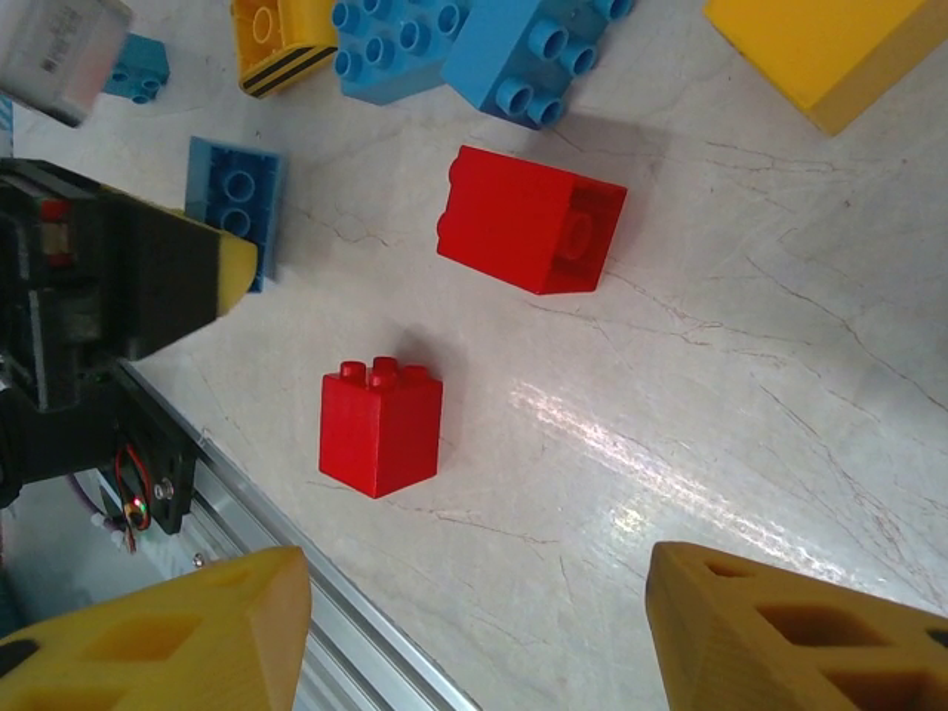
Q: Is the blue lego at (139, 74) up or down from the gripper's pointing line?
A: up
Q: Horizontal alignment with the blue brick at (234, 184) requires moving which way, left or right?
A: left
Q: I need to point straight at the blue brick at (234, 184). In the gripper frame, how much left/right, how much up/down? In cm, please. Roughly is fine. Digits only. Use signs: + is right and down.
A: (-10, -3)
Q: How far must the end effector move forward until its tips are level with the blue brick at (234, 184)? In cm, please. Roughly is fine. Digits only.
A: 19
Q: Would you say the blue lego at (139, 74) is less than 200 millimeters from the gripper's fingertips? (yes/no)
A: no
